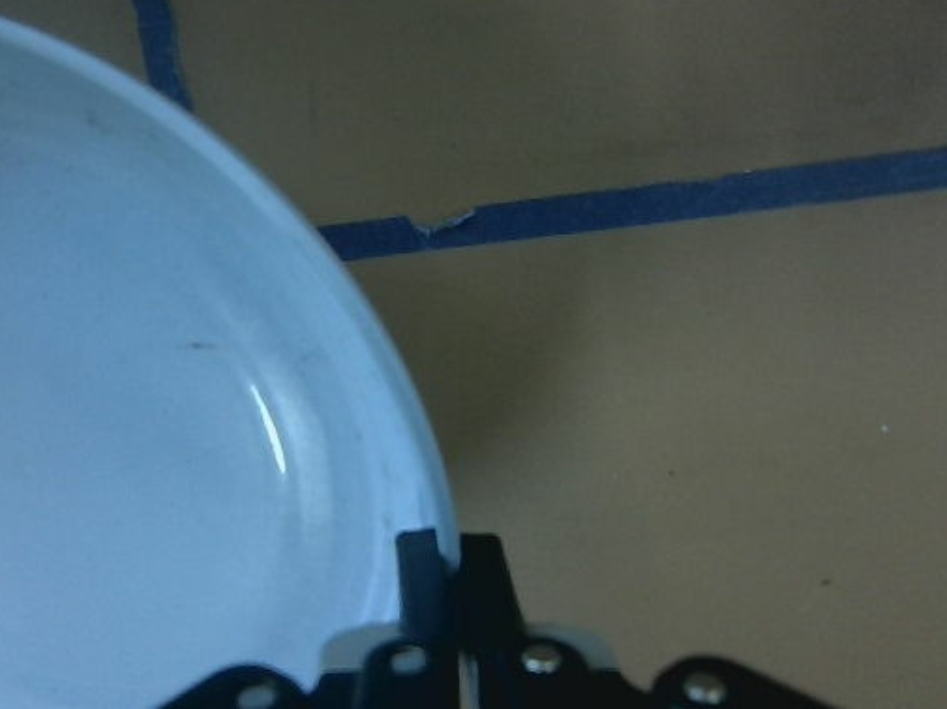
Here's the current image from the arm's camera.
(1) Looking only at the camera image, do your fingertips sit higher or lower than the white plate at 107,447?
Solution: In the camera image, the fingertips appear lower than the white plate at 107,447.
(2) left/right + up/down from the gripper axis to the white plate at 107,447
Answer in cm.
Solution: In the end effector's frame, pointing the fingers straight at the white plate at 107,447 calls for a shift of 6.8 cm to the left and 2.1 cm up.
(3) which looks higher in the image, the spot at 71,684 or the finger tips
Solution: In the image, the finger tips appear higher than the spot at 71,684.
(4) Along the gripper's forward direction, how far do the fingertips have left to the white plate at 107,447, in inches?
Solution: Approx. 0.7 in.
